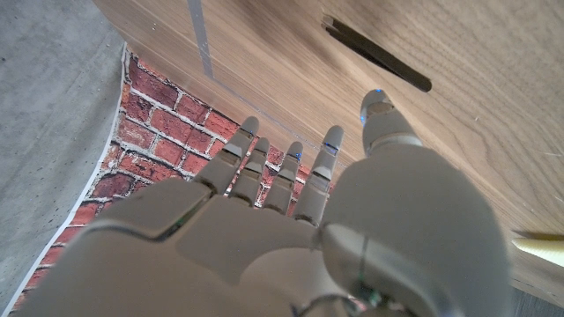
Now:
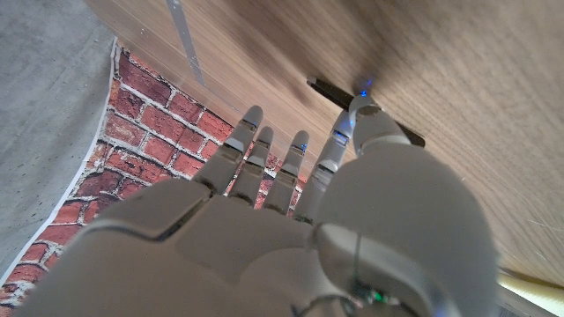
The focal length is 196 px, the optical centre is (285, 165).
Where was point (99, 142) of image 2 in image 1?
[112, 143]
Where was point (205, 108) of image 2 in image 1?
[211, 109]
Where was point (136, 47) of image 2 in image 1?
[145, 50]
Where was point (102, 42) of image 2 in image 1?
[113, 47]
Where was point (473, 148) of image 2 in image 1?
[486, 74]
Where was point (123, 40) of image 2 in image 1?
[133, 43]
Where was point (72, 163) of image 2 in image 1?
[86, 168]
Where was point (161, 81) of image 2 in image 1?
[168, 84]
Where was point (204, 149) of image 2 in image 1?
[211, 148]
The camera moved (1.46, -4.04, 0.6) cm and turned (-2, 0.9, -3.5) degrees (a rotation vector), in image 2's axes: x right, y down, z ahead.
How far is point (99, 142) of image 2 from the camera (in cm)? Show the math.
In image 1: (112, 143)
Lens distortion: small
Corrected for the turn = (112, 143) rotated by (2, -0.9, 3.5) degrees = (107, 125)
Disparity in y = 125 − 142 = -17 px
Pixels from centre = 125 − 165 = -40 px
Depth = (focal length × move down − pixels from centre × move ahead) ÷ disparity = (196 × (-4.04) − (-40) × 0.6) ÷ (-17) = (-791.84 − (-24)) ÷ (-17) = -767.84 ÷ (-17) = 45.2 cm
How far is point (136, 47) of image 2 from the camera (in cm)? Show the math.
In image 1: (145, 50)
Lens distortion: small, but non-square pixels can throw off triangulation
Estimated depth ≈ 41.9 cm
